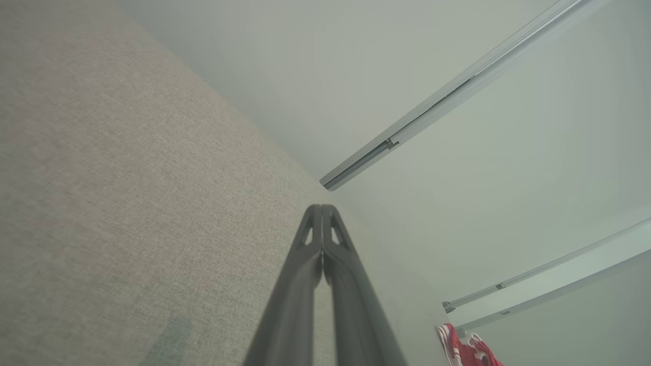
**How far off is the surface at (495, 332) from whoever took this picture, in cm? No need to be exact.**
113 cm.

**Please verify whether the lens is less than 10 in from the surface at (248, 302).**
Yes

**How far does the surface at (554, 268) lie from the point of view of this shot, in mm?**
1141 mm or so.

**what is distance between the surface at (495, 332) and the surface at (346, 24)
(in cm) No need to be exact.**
I'd say 139 cm.

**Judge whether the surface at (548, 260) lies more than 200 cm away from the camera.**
No

